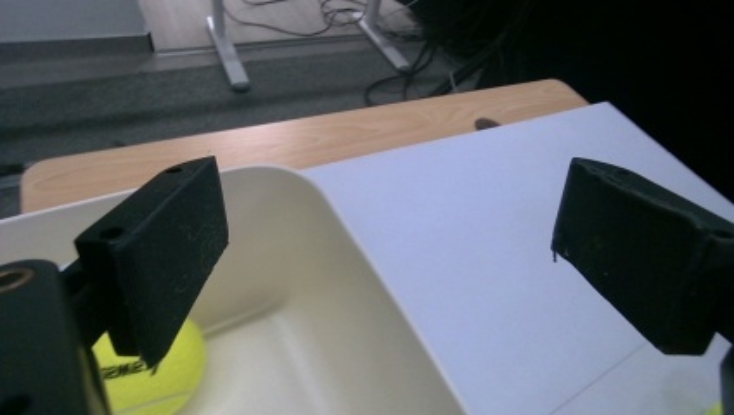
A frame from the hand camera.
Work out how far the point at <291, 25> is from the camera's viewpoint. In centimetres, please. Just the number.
191.3
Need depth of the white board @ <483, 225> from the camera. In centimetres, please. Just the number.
39.9
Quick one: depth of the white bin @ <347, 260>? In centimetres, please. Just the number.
19.0
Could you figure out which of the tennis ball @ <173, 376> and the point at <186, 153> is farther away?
point at <186, 153>
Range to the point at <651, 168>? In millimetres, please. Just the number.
551
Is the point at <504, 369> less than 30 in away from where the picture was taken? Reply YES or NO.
YES
